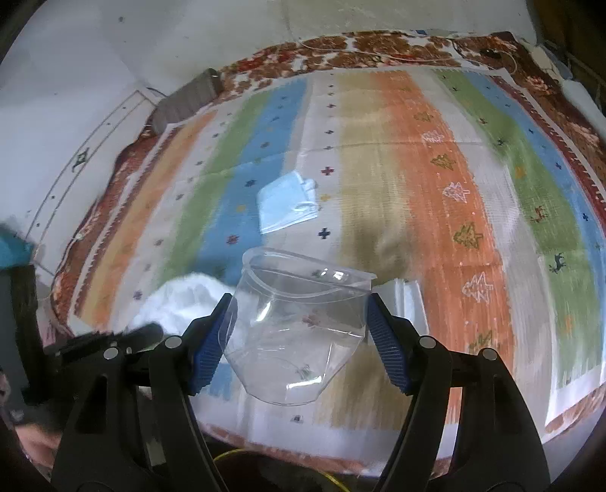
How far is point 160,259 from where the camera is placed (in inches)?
14.97

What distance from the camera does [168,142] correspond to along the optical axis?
73.3cm

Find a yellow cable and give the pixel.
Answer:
(234, 450)

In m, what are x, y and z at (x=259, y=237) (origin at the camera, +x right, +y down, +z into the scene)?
(-0.059, -0.004, 0.335)

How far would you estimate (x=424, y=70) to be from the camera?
0.489 metres

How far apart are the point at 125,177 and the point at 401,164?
0.961 meters

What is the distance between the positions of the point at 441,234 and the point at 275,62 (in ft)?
3.051

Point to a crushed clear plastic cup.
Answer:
(294, 332)

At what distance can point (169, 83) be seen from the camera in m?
0.964

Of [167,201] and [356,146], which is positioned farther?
[167,201]

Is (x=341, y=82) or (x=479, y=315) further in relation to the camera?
(x=341, y=82)

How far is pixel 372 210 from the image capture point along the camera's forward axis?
0.977ft

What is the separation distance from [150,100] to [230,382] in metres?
1.513

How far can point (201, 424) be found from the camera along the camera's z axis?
0.687ft

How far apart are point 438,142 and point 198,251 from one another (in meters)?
0.448

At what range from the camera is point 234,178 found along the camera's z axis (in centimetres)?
43.8

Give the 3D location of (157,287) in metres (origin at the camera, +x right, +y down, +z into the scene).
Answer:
(-0.249, 0.084, 0.345)

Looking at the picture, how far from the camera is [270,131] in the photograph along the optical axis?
49.5 cm

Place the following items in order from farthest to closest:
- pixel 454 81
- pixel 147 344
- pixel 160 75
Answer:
pixel 160 75 > pixel 454 81 > pixel 147 344
